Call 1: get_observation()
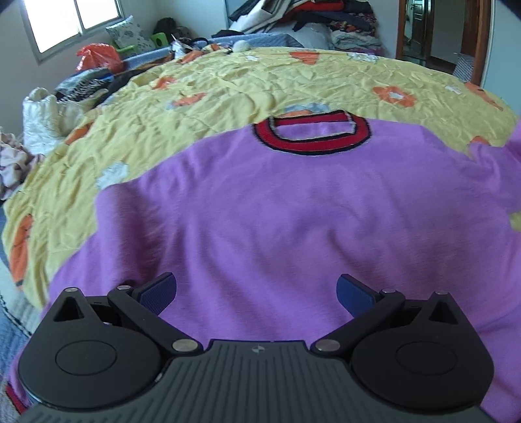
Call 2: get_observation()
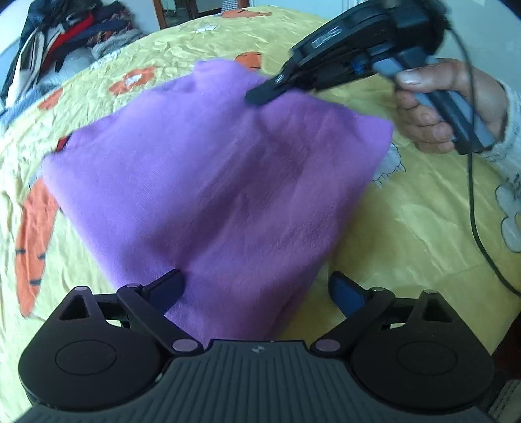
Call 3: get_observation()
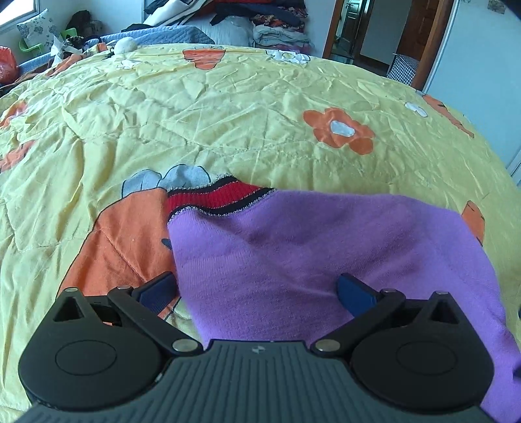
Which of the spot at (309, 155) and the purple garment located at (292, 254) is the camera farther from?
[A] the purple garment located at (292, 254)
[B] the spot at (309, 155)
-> B
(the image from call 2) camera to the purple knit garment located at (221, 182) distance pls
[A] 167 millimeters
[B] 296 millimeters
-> A
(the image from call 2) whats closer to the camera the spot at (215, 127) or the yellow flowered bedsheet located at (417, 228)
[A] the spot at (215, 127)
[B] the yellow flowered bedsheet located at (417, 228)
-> B
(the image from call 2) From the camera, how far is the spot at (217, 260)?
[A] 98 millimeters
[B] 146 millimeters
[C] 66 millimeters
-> B
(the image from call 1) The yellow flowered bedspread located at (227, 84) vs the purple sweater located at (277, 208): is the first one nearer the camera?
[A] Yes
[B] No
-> B
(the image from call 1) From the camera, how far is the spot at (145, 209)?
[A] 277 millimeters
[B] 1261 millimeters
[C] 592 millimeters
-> A
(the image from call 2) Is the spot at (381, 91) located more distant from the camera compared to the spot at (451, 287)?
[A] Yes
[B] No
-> A
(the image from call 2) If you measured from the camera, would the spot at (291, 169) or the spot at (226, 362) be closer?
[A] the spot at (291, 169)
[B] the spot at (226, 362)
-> B
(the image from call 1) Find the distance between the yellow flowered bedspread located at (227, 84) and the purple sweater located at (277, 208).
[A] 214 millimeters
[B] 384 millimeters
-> B
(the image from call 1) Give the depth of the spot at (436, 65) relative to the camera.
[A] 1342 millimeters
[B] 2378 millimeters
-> B
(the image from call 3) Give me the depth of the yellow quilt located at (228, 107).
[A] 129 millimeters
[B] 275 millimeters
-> B
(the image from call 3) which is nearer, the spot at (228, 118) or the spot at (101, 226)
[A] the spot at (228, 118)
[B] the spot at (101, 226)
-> B
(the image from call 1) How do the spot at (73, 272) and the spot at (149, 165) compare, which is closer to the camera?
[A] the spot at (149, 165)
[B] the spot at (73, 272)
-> B
